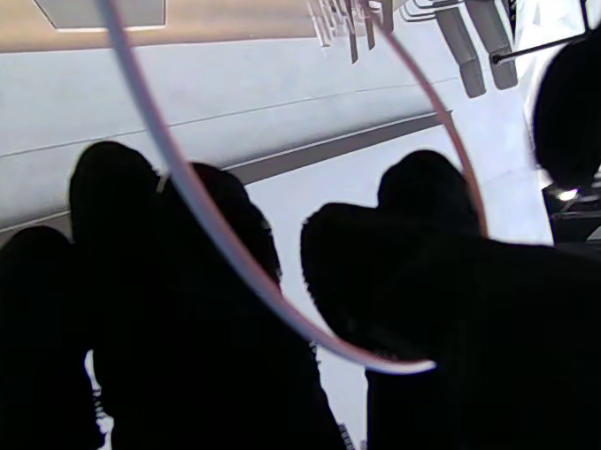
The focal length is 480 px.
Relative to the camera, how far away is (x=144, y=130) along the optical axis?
51.3 cm

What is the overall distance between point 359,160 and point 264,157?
193 mm

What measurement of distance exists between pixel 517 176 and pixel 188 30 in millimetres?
930

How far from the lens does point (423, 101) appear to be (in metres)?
0.92

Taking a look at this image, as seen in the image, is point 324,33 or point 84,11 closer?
point 84,11

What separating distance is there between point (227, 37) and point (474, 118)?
68.9 centimetres

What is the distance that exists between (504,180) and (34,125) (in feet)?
3.37

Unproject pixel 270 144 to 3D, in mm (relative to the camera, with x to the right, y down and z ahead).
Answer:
(-40, -105, 638)

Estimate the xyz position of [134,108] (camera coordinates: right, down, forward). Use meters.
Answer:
(-0.174, -0.122, 0.506)

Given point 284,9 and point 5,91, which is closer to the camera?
point 5,91

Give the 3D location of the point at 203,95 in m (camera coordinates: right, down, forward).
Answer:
(-0.114, -0.152, 0.570)

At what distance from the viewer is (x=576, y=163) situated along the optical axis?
0.303 ft

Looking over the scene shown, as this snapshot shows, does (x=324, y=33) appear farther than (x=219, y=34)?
Yes

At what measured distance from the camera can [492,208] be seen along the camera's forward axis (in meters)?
1.12

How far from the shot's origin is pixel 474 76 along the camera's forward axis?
1.10 meters

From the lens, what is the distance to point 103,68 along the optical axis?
19.09 inches

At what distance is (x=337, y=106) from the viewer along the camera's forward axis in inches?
28.86

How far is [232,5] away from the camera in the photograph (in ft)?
1.96

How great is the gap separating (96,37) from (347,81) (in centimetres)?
39.0

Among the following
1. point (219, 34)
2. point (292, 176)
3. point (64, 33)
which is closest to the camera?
point (64, 33)

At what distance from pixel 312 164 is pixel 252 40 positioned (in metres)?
0.18

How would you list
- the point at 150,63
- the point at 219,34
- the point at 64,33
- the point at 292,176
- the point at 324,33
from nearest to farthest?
the point at 64,33 < the point at 150,63 < the point at 219,34 < the point at 292,176 < the point at 324,33

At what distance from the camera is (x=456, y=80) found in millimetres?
1055
